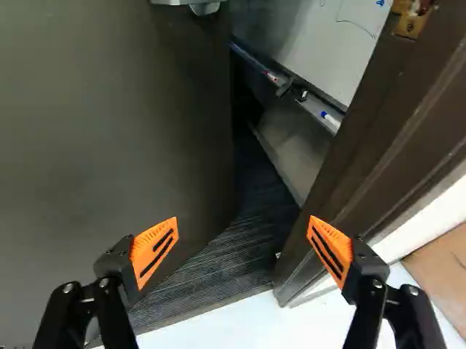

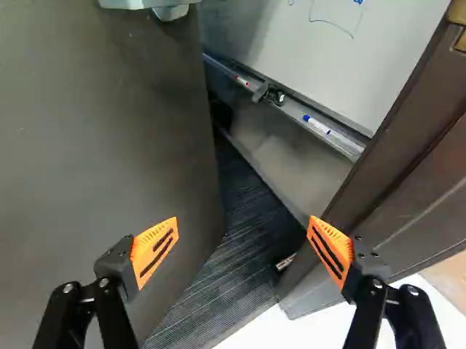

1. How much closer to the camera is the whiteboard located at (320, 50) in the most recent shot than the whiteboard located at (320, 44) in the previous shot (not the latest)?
10.4 centimeters
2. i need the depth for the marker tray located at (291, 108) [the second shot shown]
69.8 centimeters
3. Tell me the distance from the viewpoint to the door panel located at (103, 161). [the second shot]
29.1 centimeters
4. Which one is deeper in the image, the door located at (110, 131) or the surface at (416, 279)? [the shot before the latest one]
The surface at (416, 279)
